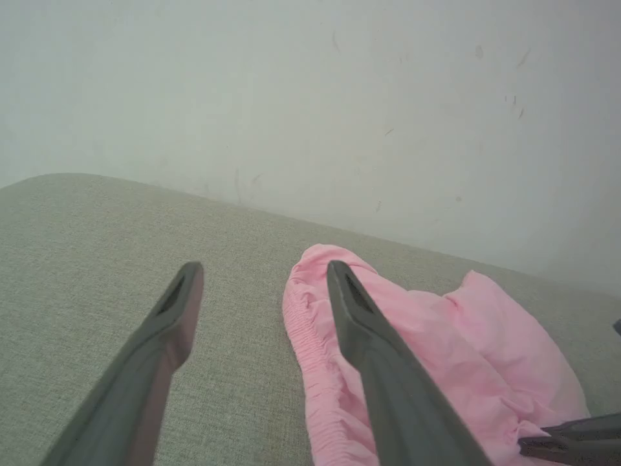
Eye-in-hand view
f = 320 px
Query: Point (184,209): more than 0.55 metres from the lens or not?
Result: no
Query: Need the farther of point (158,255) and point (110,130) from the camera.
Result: Probably point (110,130).
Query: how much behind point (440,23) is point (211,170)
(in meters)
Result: Roughly 0.137 metres farther from the camera.
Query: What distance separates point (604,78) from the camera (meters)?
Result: 0.467 metres or so.
